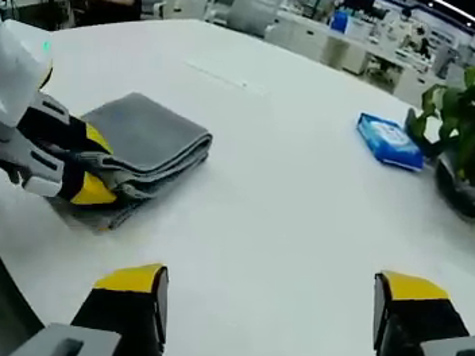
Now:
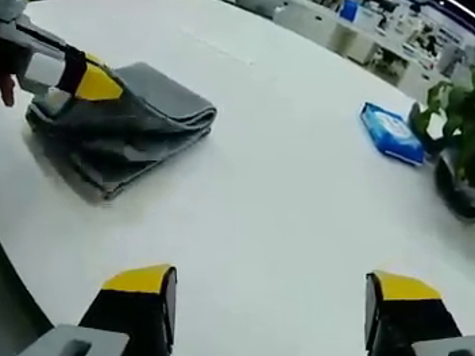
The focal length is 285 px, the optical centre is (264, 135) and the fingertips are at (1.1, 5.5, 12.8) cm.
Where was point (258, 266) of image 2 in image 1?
[259, 281]
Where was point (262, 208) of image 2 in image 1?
[263, 226]
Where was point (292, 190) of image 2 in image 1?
[292, 207]
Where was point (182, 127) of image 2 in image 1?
[178, 157]
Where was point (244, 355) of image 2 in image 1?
out of view
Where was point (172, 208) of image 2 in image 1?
[174, 232]
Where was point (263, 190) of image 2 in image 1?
[263, 209]
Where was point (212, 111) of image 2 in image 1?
[208, 137]
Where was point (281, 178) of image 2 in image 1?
[280, 196]
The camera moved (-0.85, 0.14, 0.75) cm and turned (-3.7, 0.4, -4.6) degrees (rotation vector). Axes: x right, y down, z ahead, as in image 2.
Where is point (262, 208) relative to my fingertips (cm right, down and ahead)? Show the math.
In image 1: (263, 226)
Lens distortion: small
Corrected for the turn = (263, 226) rotated by (3.7, -0.4, 4.6) degrees = (255, 206)
Shift in x = 255 - 262 = -7 px, too small to triangulate
Depth ≈ 30.8 cm
Right of the camera ≈ -0.2 cm
Down from the camera ≈ 8.1 cm
Offset = (right, down, depth) - fingertips = (-0.2, 8.1, 30.8) - (1.1, 5.5, 12.8) = (-1.3, 2.6, 18.0) cm
Between the fingers? no
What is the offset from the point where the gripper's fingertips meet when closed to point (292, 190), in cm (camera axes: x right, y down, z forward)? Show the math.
In image 1: (292, 207)
Lens distortion: small
Corrected for the turn = (292, 207) rotated by (3.7, -0.4, 4.6) degrees = (285, 190)
Shift in x = 285 - 292 = -7 px, too small to triangulate
Depth ≈ 34.8 cm
Right of the camera ≈ 3.4 cm
Down from the camera ≈ 6.9 cm
Offset = (right, down, depth) - fingertips = (3.4, 6.9, 34.8) - (1.1, 5.5, 12.8) = (2.3, 1.4, 22.0) cm
Between the fingers? no
